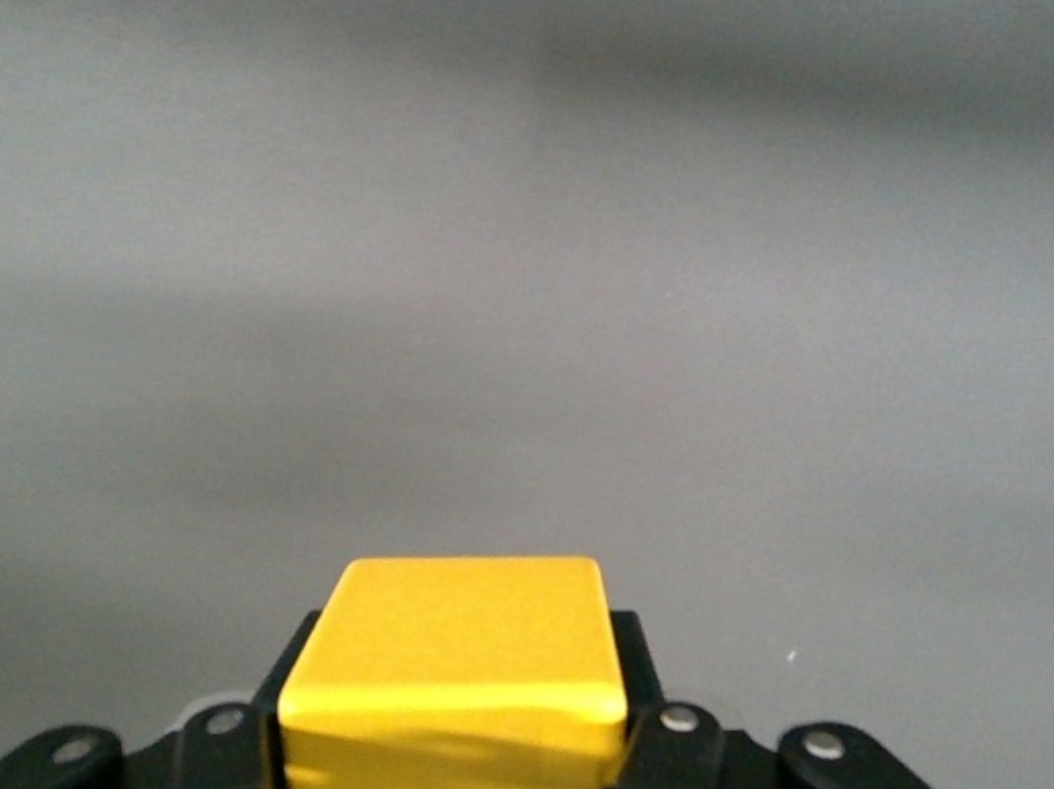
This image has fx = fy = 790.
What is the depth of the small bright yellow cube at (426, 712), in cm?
11.2
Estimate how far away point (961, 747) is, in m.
0.48
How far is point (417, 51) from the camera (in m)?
0.40
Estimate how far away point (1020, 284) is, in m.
0.41
